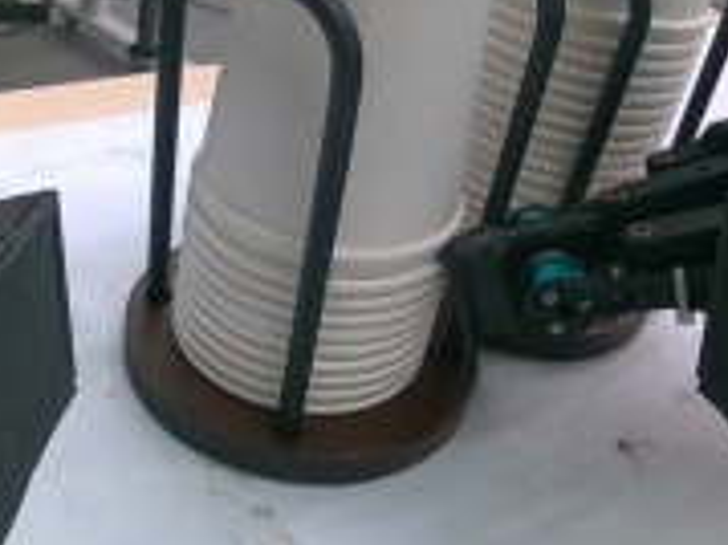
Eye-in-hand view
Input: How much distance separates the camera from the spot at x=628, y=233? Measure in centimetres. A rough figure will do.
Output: 22 cm.
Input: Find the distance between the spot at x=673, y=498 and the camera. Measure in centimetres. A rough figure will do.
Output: 26 cm.
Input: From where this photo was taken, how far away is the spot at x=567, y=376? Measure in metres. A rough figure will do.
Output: 0.30 m.
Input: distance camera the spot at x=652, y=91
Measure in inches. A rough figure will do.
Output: 10 in.
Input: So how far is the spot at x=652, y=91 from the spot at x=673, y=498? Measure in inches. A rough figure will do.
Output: 5 in.
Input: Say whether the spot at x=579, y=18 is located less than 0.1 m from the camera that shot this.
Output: No.
